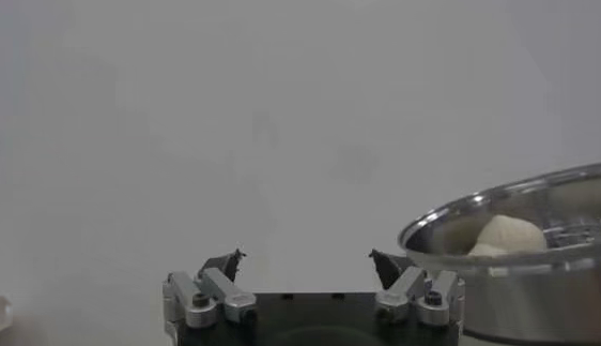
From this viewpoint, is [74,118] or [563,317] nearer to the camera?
[563,317]

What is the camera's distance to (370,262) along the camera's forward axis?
67.1 centimetres

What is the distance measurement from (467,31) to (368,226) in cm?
42.4

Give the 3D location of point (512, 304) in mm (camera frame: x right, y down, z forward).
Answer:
(165, 102, 275)

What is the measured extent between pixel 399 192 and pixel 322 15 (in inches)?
14.34

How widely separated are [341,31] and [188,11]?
286mm

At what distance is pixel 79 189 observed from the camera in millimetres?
613

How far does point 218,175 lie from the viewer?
64.1 cm

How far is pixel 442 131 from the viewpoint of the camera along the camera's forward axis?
686 mm

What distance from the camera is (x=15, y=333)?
0.604m

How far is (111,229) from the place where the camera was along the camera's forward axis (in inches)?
24.42

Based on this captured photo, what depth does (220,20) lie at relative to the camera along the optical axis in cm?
64.6

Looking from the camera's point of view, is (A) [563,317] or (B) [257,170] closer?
(A) [563,317]

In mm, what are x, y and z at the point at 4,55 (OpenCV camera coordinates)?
(-519, -206, 596)

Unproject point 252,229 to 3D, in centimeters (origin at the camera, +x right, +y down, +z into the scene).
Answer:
(-8.8, 10.5, 64.9)

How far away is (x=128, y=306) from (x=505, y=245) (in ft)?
2.006

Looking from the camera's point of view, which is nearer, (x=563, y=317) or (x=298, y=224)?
(x=563, y=317)

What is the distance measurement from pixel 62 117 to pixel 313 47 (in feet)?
1.549

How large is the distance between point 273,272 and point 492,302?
16.91 inches

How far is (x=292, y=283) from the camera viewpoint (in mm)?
657

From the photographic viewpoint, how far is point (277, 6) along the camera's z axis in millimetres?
659
